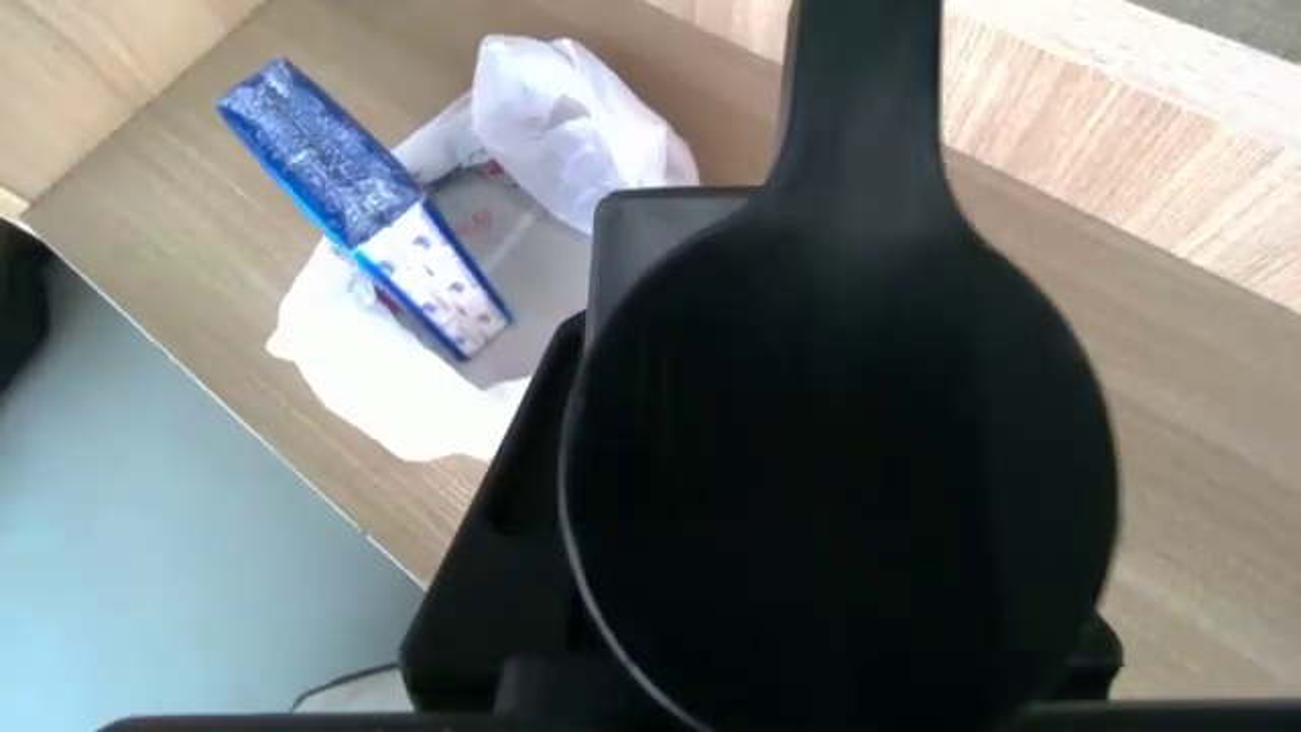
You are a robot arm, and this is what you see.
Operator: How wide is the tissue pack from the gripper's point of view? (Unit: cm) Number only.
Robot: 5.3
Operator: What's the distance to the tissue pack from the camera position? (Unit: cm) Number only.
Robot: 34.5
